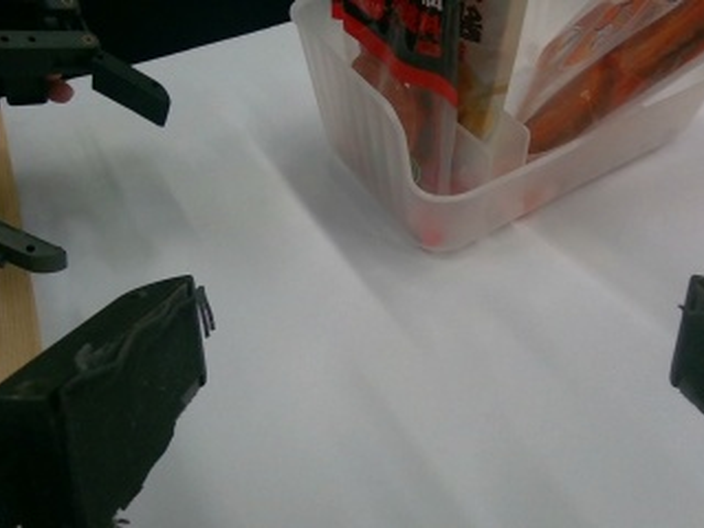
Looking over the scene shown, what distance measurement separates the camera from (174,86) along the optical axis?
387 millimetres

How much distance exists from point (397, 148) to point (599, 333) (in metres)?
0.129

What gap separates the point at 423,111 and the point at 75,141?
265 millimetres

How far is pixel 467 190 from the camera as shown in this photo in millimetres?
229

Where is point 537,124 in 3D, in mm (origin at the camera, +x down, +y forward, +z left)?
(-78, 258, -104)

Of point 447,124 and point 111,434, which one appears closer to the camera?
point 111,434

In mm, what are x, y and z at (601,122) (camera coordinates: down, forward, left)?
(-70, 224, -123)

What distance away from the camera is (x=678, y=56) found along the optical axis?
0.192 m

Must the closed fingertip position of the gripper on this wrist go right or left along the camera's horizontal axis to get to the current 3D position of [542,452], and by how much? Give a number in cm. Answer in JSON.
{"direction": "right", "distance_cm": 5.8}

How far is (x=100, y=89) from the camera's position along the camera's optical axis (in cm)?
25.9

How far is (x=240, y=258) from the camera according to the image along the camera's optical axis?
10.64 inches

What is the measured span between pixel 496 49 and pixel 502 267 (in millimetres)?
107

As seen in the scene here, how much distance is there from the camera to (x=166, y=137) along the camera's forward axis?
346mm

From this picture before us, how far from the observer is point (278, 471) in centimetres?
19.7

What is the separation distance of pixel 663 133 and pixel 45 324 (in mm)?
363

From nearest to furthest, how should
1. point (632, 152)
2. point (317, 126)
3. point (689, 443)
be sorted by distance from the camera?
point (689, 443)
point (632, 152)
point (317, 126)

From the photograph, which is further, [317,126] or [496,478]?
[317,126]

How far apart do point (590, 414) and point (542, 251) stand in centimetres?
9.0

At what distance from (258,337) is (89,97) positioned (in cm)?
27.0

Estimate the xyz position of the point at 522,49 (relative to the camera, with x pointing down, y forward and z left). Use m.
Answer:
(-0.165, 0.356, -0.131)

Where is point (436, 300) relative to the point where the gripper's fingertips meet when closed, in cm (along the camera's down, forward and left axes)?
(1.2, 12.8, -2.4)

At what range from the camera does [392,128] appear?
0.648 feet

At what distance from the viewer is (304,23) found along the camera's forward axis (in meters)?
0.262

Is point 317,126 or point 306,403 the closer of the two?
point 306,403

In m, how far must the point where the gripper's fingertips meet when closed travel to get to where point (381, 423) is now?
0.112

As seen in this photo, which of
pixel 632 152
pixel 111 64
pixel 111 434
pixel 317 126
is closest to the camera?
pixel 111 434

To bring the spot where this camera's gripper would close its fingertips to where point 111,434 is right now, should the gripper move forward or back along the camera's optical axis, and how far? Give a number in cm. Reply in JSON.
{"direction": "back", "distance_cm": 4.8}
